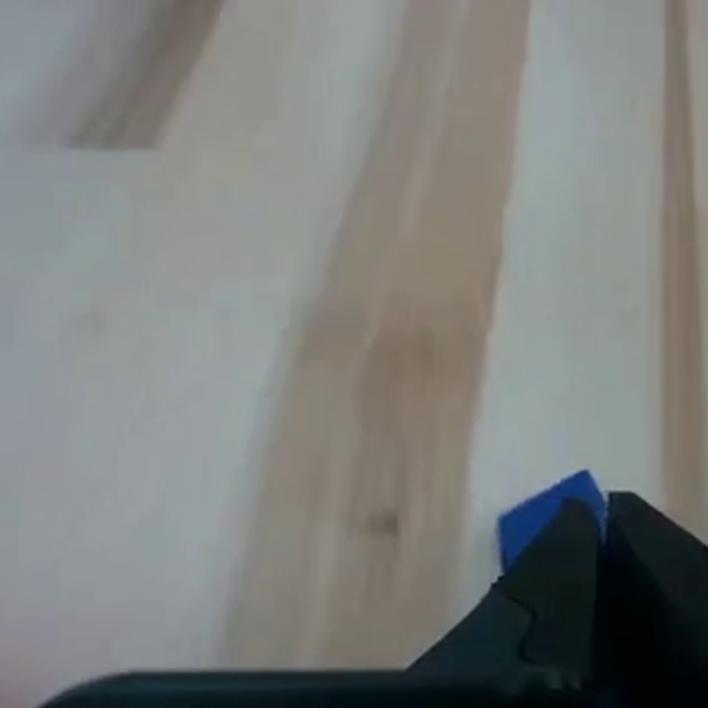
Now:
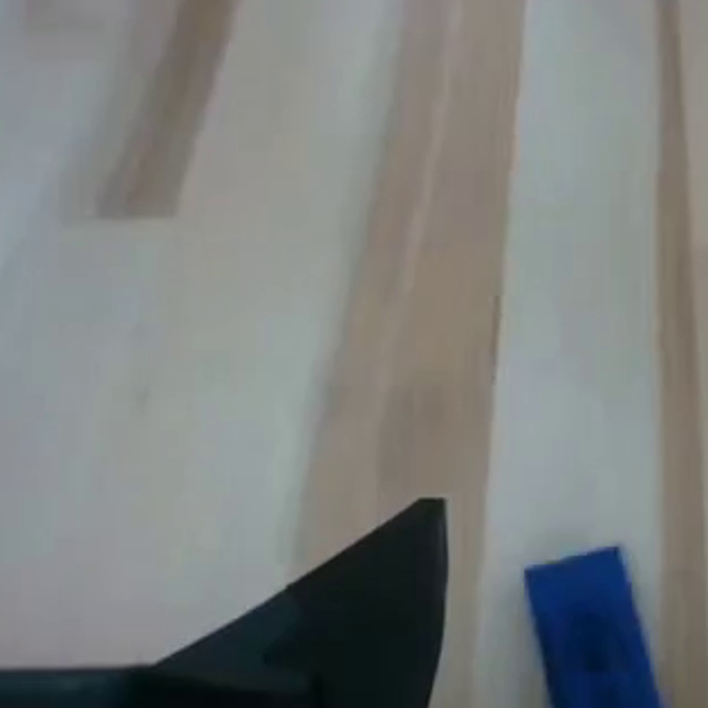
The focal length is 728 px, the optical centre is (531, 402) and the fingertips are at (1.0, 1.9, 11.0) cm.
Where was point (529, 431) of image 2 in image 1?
[525, 368]
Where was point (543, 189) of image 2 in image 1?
[546, 152]
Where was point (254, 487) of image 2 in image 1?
[220, 410]
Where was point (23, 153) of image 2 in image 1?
out of view
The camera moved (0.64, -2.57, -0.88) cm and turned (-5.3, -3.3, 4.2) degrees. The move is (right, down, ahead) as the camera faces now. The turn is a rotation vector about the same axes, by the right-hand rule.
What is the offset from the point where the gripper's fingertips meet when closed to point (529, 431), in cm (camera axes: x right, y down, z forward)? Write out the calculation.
Same point in image 1: (525, 368)
Lens distortion: small
With the camera's turn undone = (525, 368) rotated by (5.3, 3.3, -4.2) degrees = (562, 299)
Parallax in y = 299 - 431 = -132 px
Pixels from centre = 299 - 402 = -103 px
Depth = (focal length * move down - pixels from centre * move ahead) / parallax = (728 * (-2.57) - (-103) * (-0.88)) / (-132) = (-1870.96 - 90.64) / (-132) = -1961.6 / (-132) = 14.9 cm
Right of the camera = (x - centre x) * depth / focal length = (529 - 531) * 14.9 / 728 = 0.0 cm
Down from the camera = (y - centre y) * depth / focal length = (431 - 402) * 14.9 / 728 = 0.6 cm
Offset = (right, down, depth) - fingertips = (0.0, 0.6, 14.9) - (1.0, 1.9, 11.0) = (-1.0, -1.3, 3.9) cm
Between the fingers? no
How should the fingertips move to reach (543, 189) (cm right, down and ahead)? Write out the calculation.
Same point in image 1: (546, 152)
Lens distortion: small
With the camera's turn undone = (546, 152) rotated by (5.3, 3.3, -4.2) degrees = (568, 71)
Parallax in y = 71 - 189 = -118 px
Pixels from centre = 71 - 402 = -331 px
Depth = (focal length * move down - pixels from centre * move ahead) / parallax = (728 * (-2.57) - (-331) * (-0.88)) / (-118) = (-1870.96 - 291.28) / (-118) = -2162.24 / (-118) = 18.3 cm
Right of the camera = (x - centre x) * depth / focal length = (543 - 531) * 18.3 / 728 = 0.3 cm
Down from the camera = (y - centre y) * depth / focal length = (189 - 402) * 18.3 / 728 = -5.4 cm
Offset = (right, down, depth) - fingertips = (0.3, -5.4, 18.3) - (1.0, 1.9, 11.0) = (-0.7, -7.3, 7.3) cm
Between the fingers? no
